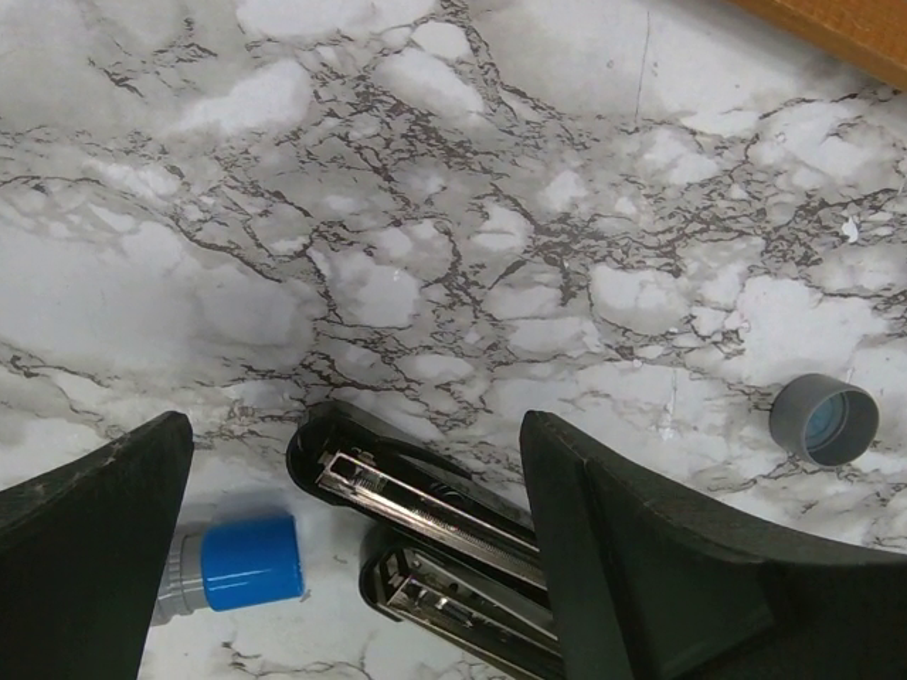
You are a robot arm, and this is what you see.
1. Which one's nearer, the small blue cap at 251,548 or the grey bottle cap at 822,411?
The nearer one is the small blue cap.
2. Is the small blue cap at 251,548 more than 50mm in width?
No
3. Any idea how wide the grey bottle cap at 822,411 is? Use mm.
That'd be about 38mm.
